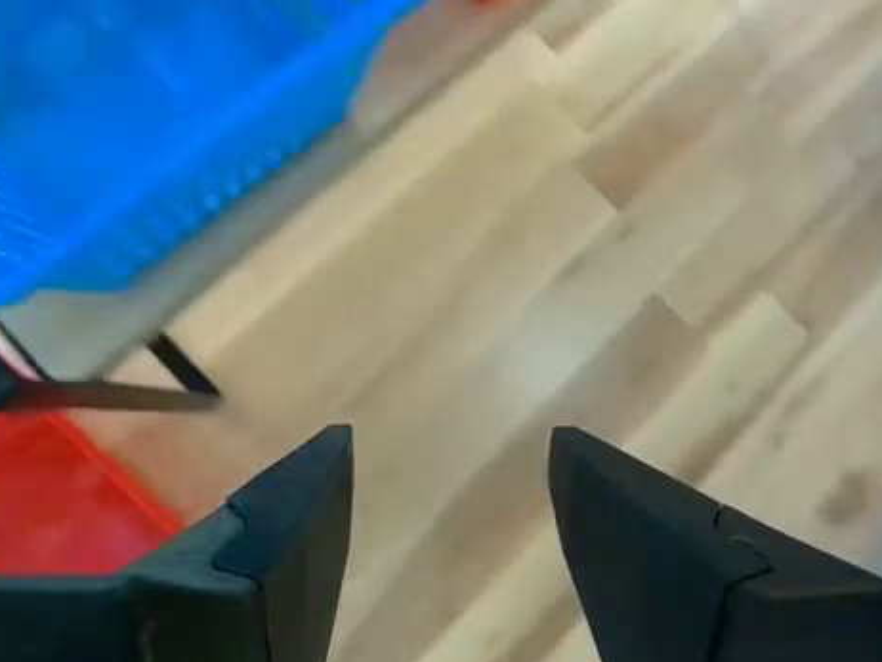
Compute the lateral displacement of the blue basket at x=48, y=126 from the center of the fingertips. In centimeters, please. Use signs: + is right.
-11.2
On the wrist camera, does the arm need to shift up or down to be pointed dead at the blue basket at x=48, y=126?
up
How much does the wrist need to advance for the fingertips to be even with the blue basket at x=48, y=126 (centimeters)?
8.7
